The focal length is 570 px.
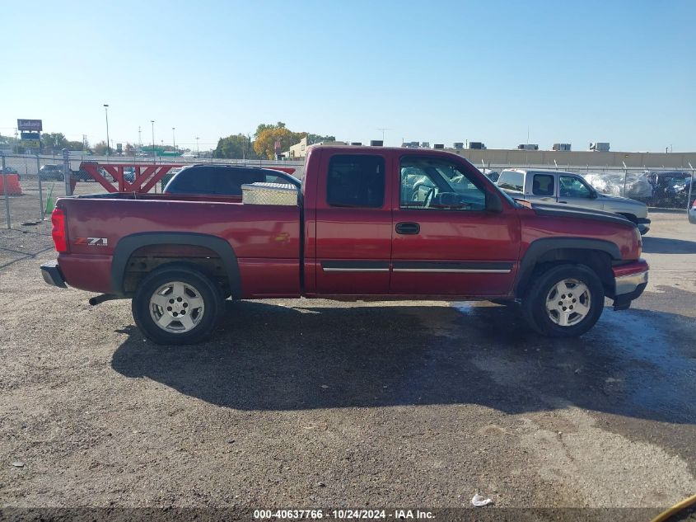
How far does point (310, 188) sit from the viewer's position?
5.62 metres

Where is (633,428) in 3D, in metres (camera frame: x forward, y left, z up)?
(4.07, -2.05, -1.20)

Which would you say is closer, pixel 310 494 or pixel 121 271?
pixel 310 494

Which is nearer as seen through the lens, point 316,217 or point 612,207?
point 316,217

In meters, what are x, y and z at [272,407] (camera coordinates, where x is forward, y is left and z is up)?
(4.32, 0.58, -1.12)

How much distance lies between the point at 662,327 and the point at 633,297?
0.85 metres

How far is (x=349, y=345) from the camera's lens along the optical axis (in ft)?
18.7

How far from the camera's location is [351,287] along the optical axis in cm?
576

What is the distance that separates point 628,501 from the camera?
3.20 m

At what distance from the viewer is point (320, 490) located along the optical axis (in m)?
3.26

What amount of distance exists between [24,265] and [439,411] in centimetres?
823

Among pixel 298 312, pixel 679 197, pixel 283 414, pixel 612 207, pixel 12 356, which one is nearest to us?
pixel 283 414

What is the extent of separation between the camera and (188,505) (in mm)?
3107

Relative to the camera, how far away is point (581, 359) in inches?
215

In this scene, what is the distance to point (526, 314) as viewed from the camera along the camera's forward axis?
5957 mm

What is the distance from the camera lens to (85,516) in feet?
9.86

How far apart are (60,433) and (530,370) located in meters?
3.85

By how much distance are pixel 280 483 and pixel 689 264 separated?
10.9 meters

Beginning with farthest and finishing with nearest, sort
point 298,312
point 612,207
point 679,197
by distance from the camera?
point 679,197, point 612,207, point 298,312

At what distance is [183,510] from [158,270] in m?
2.94

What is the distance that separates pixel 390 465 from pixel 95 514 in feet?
5.54

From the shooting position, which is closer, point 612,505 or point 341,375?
point 612,505

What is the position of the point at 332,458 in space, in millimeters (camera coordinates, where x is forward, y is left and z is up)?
(3602, 100, -1259)
